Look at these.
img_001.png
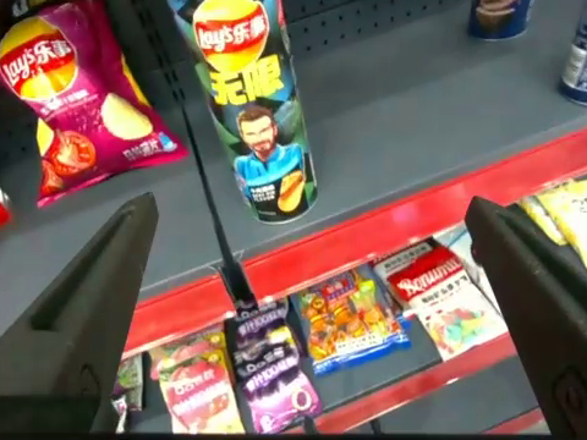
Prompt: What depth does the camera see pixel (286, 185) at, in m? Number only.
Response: 0.309

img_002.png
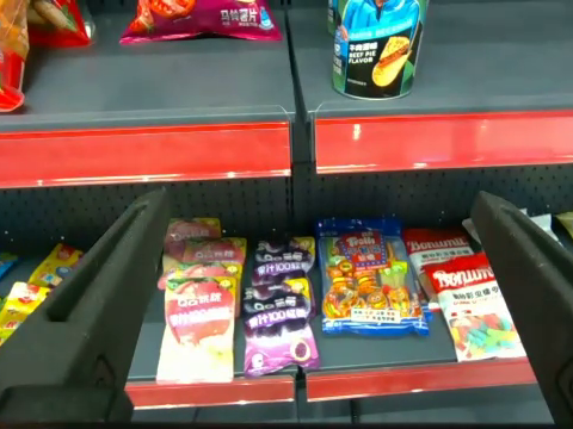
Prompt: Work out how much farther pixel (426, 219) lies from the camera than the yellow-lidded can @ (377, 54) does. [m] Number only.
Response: 0.481

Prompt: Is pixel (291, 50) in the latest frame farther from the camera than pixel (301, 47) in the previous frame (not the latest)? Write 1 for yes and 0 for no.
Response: 0

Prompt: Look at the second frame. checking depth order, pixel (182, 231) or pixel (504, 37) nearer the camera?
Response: pixel (504, 37)

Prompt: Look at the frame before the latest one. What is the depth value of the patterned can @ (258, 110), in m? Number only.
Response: 0.260

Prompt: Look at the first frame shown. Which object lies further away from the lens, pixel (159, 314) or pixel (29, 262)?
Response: pixel (29, 262)

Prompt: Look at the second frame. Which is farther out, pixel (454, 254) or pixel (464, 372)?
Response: pixel (454, 254)

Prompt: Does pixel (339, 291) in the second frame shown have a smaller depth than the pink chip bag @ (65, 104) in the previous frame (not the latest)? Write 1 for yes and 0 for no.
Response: 0

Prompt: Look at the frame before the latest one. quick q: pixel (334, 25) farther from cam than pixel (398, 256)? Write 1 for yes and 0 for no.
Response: 0

